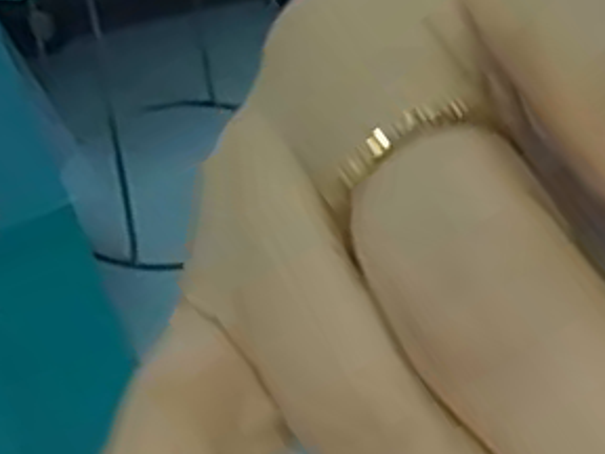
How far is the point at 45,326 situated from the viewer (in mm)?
432

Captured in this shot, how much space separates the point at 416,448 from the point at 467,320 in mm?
16

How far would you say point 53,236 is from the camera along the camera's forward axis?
45.9cm

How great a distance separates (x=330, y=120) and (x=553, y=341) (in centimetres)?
4.1

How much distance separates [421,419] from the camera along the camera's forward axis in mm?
117

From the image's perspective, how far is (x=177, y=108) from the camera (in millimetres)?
1744

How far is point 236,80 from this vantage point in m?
1.856

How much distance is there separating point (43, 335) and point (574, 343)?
34.6cm

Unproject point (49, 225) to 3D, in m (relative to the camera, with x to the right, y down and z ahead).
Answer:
(-0.097, 0.000, 0.460)

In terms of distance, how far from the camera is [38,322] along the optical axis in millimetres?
431

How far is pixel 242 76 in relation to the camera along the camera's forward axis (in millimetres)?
1899

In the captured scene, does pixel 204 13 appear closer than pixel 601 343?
No

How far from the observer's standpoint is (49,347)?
429 mm

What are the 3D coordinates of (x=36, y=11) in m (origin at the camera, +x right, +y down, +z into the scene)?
(-0.379, -0.307, 1.709)

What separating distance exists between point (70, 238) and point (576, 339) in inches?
14.72

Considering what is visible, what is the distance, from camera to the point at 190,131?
5.473ft

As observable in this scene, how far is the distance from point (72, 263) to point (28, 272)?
0.060ft

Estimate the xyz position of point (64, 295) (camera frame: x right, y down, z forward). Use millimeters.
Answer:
(-89, 25, 445)

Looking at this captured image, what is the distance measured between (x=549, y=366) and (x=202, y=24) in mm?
1855
